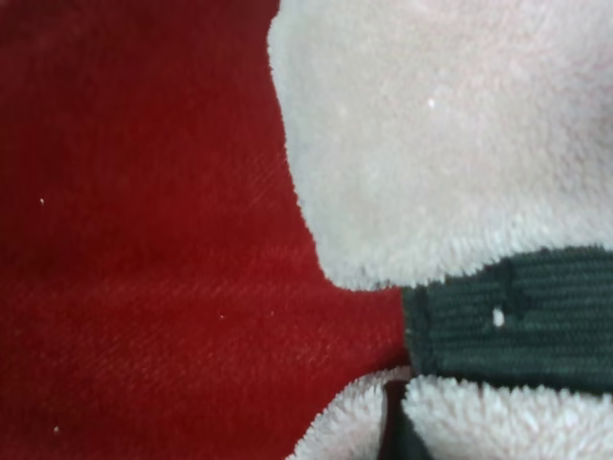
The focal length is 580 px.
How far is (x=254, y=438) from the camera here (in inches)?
6.75

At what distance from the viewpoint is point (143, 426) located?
17.6 centimetres

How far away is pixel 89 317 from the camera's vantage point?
18.0cm

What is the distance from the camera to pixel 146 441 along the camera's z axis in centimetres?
17.6
